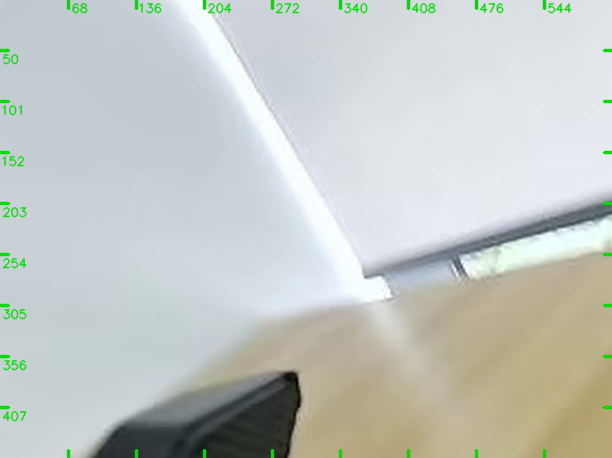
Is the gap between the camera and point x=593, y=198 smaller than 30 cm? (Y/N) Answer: N.
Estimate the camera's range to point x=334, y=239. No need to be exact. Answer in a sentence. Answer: Point x=334, y=239 has a depth from the camera of 90 cm.
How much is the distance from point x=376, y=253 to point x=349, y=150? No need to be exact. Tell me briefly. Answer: Straight-line distance, point x=376, y=253 to point x=349, y=150: 13 cm.
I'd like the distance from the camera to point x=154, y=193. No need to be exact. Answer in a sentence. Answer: Judging by eye, point x=154, y=193 is 80 cm from the camera.
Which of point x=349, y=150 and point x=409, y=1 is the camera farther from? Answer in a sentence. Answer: Of the pair point x=349, y=150 and point x=409, y=1, the one farther out is point x=349, y=150.
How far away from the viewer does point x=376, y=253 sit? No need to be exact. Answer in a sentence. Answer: The picture puts point x=376, y=253 at a depth of 86 cm.
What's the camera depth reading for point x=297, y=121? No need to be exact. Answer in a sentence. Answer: Judging by eye, point x=297, y=121 is 86 cm from the camera.
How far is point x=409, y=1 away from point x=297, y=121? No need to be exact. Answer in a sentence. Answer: The real-world distance between point x=409, y=1 and point x=297, y=121 is approximately 22 cm.
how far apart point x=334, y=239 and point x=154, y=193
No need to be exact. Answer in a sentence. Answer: The segment joining point x=334, y=239 and point x=154, y=193 has a length of 23 cm.
